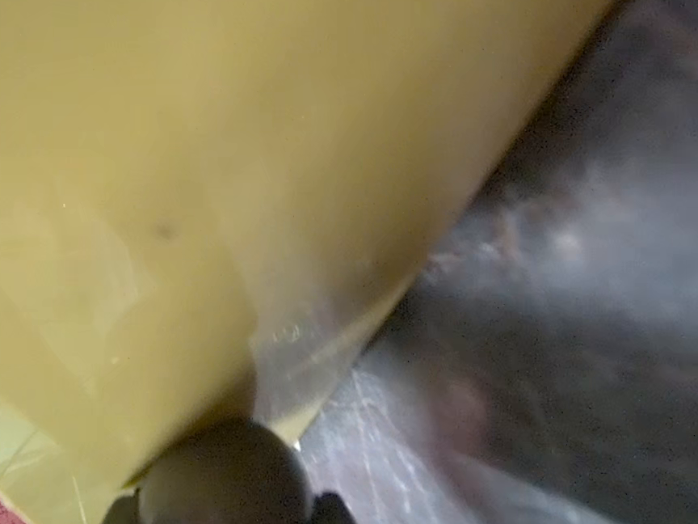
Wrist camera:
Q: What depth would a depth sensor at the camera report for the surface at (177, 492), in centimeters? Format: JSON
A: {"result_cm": 7.9}
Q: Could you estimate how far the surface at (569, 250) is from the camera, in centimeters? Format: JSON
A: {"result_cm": 6.5}
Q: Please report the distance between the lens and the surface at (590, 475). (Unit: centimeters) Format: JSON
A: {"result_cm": 7.4}
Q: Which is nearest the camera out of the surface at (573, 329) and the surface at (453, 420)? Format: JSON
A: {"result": "surface at (573, 329)"}
